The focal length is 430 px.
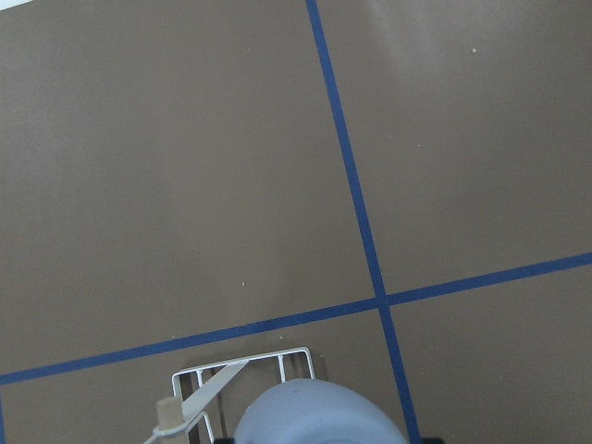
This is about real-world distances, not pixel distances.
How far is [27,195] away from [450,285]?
1.443 ft

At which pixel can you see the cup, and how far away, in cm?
(319, 416), 17.1 cm

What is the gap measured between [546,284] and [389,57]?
25.7 centimetres

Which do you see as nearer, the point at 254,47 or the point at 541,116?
the point at 541,116

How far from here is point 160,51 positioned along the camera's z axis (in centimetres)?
45.2

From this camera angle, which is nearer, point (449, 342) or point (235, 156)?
point (449, 342)

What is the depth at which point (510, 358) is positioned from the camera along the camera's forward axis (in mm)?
383

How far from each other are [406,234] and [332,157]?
0.335 ft

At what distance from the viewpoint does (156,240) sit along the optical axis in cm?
43.3

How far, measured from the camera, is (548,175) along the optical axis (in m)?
0.393

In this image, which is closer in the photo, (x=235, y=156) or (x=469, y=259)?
(x=469, y=259)

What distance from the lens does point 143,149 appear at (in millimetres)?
444

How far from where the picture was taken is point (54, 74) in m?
0.465

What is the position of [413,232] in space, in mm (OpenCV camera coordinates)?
(110, 8, 403)

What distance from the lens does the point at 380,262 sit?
1.327 ft

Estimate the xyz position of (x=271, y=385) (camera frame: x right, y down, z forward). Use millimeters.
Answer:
(-23, 152, 404)

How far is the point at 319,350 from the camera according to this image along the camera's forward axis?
403 millimetres

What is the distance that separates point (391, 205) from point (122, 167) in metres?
0.276
